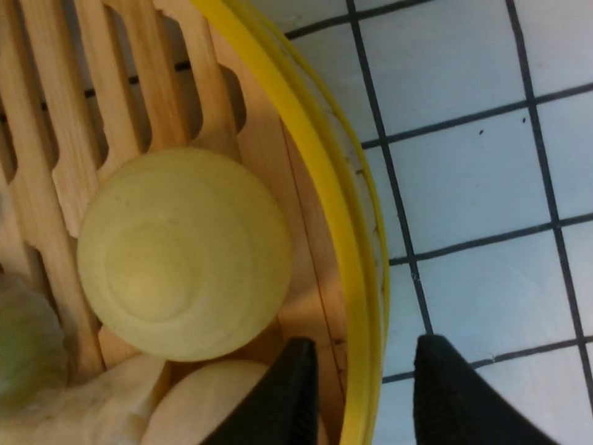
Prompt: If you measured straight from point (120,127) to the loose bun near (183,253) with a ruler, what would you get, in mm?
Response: 57 mm

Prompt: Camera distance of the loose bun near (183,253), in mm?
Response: 128 mm

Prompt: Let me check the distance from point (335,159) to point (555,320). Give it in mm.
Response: 105 mm

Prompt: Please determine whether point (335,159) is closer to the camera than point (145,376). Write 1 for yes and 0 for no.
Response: 1

